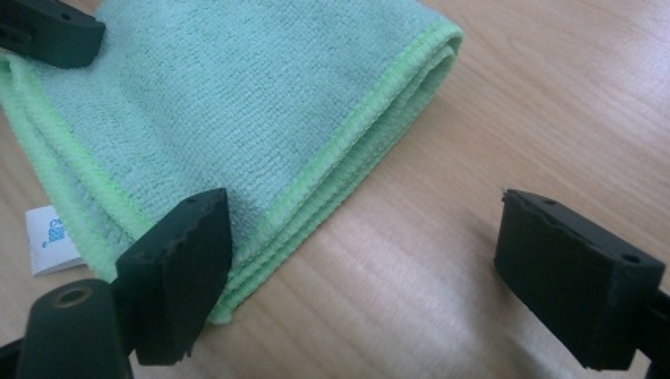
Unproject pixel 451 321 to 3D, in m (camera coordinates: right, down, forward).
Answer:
(0.032, 0.037, 0.094)

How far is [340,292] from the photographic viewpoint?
0.099 metres

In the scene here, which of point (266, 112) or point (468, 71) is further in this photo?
point (468, 71)

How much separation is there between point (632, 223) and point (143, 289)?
0.439 feet

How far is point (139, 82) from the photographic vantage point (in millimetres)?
110

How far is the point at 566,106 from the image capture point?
12.6 cm

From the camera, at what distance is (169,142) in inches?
3.93

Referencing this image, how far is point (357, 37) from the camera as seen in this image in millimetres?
98

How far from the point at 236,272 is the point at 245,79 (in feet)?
0.181

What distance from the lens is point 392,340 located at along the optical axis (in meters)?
0.093

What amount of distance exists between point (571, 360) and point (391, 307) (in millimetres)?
48

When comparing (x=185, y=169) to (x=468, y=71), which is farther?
(x=468, y=71)

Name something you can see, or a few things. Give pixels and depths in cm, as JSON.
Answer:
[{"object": "small white label", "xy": [51, 237], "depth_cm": 10.4}]

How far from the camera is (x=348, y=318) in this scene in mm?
96

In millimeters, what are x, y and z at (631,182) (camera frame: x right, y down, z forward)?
(97, -2, 111)

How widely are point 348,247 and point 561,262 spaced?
55 mm

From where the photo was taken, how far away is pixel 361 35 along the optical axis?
0.098m

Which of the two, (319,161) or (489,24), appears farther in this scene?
(489,24)
